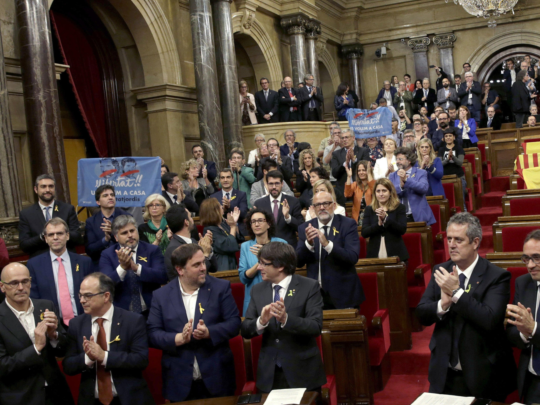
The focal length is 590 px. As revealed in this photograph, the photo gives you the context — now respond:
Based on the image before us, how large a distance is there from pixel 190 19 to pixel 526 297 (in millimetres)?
7845

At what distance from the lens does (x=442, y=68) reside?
1359 cm

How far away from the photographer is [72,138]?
336 inches

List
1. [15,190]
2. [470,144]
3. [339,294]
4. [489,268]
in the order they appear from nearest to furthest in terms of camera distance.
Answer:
[489,268], [339,294], [15,190], [470,144]

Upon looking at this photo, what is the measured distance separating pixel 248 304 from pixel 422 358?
1.40 meters

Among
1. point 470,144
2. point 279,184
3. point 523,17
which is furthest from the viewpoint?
point 523,17

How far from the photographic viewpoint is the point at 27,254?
4.22m

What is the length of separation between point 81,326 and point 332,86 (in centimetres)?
1250

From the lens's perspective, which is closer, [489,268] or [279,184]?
[489,268]

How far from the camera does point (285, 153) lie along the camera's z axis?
729cm

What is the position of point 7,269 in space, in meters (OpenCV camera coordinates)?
(-1.10, 0.29, 2.65)

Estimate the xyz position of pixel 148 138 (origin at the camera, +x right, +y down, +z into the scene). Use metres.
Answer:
(-1.78, -0.96, 9.09)

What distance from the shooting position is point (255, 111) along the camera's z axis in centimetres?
1028

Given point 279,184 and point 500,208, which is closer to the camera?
point 279,184

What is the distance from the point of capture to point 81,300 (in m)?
2.70

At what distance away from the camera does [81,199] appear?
5102 mm

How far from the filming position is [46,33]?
641cm

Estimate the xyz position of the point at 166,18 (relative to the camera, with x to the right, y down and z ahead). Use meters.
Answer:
(-1.49, -2.69, 8.93)

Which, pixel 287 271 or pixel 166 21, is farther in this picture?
pixel 166 21

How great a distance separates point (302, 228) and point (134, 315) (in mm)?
1376

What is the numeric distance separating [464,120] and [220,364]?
590 centimetres

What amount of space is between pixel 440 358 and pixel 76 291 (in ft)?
6.59

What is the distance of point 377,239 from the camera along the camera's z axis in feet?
12.8
